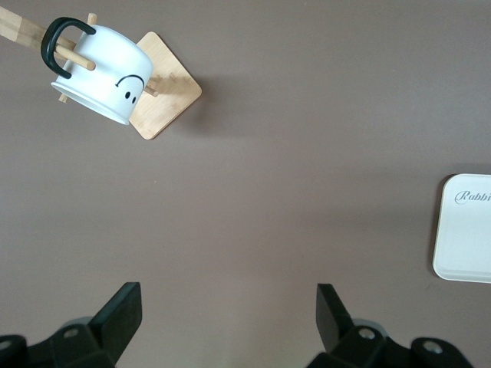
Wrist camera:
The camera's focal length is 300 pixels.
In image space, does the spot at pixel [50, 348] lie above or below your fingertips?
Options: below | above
below
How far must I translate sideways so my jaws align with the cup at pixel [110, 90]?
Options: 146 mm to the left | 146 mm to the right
146 mm to the left
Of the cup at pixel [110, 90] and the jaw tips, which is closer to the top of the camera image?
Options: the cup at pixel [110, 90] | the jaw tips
the cup at pixel [110, 90]
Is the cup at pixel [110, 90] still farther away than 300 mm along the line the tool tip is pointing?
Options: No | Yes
No
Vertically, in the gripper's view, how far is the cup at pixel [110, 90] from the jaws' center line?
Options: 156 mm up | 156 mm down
156 mm up
